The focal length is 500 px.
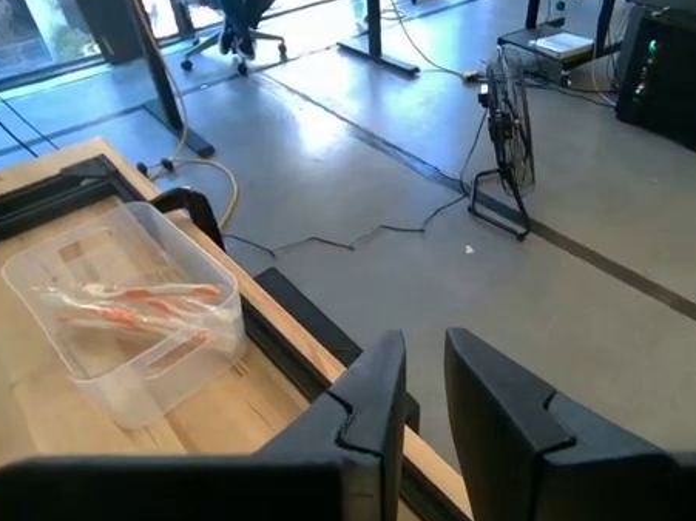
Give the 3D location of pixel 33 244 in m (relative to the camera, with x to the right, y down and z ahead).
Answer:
(-0.376, -0.019, 0.621)

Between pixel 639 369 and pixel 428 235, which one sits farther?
pixel 428 235

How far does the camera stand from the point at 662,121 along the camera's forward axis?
234.2 cm

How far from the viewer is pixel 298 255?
1.905 metres

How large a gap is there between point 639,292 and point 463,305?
1.970 feet

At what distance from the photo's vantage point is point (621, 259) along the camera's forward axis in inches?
68.31

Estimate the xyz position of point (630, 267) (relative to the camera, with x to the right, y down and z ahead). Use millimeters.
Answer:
(1002, 25, 1698)

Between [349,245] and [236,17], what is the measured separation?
196.7cm

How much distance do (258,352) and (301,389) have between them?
6.4 centimetres

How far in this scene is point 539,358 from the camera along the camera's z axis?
1.451 metres

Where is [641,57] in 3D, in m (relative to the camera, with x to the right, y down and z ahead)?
(1.423, -0.986, 2.309)

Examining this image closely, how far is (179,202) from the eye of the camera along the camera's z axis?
61.4 cm

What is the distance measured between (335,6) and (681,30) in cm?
283.4

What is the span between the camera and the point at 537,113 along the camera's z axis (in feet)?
8.704

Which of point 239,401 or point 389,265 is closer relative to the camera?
point 239,401

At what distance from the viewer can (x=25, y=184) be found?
0.713 m

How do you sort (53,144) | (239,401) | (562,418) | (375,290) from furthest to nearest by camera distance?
(53,144) → (375,290) → (239,401) → (562,418)

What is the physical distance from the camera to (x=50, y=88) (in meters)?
3.315

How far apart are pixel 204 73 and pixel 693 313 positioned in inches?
122.96

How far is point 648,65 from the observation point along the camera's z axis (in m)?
2.297

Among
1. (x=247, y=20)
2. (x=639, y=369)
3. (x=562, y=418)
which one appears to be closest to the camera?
(x=562, y=418)

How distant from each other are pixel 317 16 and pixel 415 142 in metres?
2.148

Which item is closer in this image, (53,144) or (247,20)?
(53,144)
